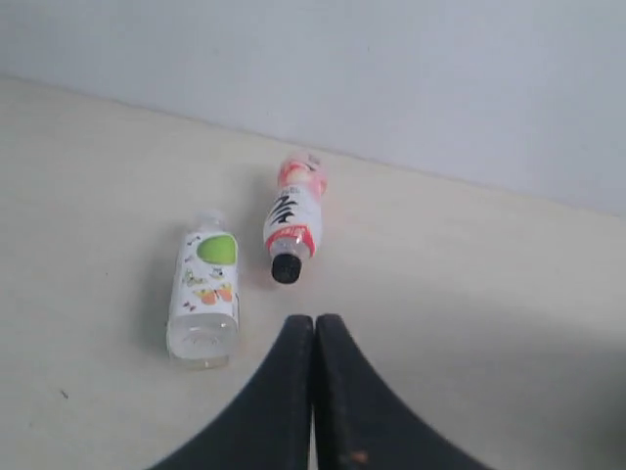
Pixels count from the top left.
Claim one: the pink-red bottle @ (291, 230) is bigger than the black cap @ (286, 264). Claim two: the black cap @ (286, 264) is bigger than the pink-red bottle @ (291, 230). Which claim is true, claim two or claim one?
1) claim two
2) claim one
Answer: 2
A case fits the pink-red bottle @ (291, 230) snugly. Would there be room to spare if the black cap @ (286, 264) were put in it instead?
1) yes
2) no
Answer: 1
